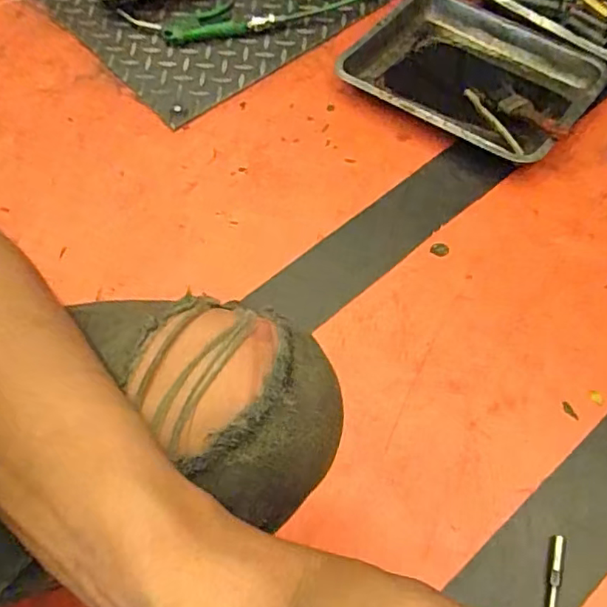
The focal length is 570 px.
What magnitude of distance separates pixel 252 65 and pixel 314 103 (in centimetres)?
13.7

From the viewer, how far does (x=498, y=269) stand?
71.7 cm

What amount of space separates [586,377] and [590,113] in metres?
0.43

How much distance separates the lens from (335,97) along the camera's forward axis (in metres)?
0.91

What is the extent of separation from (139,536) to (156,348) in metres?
0.10

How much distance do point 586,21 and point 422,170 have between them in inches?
16.49

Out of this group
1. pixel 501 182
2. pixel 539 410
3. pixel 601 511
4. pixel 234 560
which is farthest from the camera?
pixel 501 182

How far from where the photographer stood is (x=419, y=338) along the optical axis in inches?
26.76

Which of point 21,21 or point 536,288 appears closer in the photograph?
point 536,288

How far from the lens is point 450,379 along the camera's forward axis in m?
0.65

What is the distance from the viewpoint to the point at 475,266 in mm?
723

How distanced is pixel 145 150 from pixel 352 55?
0.35m

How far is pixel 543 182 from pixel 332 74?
37.2cm

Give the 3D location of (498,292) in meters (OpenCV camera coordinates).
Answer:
(0.247, -0.014, 0.700)

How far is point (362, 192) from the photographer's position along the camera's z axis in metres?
0.81

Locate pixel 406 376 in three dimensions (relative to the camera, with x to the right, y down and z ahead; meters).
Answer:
(0.122, 0.085, 0.655)

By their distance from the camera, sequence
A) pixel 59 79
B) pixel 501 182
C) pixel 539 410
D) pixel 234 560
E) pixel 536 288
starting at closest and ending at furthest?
1. pixel 234 560
2. pixel 539 410
3. pixel 536 288
4. pixel 501 182
5. pixel 59 79

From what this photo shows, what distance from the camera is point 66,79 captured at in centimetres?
103.7

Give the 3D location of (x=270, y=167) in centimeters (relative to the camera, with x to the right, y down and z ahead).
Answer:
(-4.5, -19.8, 85.8)

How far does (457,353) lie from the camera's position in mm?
664

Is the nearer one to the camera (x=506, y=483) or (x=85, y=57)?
(x=506, y=483)

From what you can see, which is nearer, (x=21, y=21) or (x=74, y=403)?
(x=74, y=403)

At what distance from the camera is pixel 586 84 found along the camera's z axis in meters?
0.86
